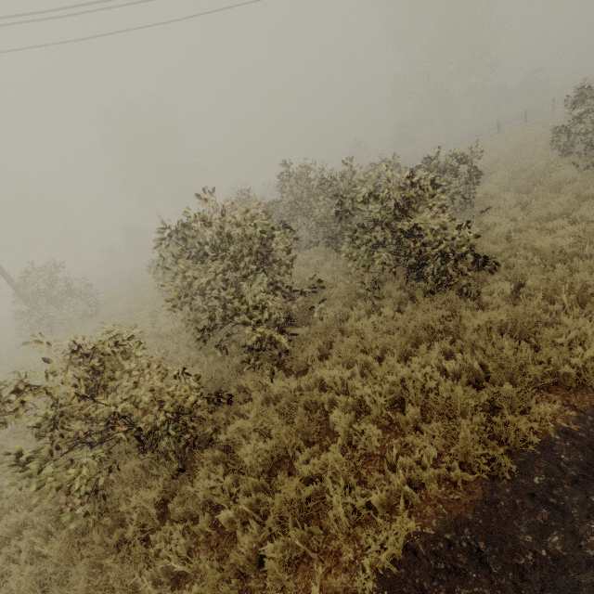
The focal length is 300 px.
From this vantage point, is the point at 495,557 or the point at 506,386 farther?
the point at 506,386

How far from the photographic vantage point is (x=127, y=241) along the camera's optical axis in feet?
113

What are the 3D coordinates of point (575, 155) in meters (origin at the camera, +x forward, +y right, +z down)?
(11.09, 10.42, -5.29)

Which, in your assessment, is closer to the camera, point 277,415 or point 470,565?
point 470,565

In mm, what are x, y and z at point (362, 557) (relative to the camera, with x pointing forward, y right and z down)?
(2986, 658, 2618)

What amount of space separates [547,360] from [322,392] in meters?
3.39

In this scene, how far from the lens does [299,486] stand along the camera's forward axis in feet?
11.7

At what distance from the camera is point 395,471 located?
3.87 meters

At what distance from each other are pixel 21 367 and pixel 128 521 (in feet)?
39.1

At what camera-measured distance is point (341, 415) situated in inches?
184

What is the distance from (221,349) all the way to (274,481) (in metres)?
3.13

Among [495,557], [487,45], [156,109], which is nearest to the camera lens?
[495,557]

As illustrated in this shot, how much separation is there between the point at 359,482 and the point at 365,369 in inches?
81.1

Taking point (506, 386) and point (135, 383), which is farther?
point (135, 383)

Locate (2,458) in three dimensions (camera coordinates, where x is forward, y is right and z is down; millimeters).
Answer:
(6406, -6356, 3493)

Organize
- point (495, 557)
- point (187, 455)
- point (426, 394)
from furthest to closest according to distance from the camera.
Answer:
point (187, 455) > point (426, 394) > point (495, 557)

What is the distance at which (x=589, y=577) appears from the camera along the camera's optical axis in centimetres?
262

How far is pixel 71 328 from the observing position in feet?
47.2

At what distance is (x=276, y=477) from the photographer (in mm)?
4430

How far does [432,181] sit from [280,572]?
254 inches

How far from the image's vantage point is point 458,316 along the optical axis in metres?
5.84
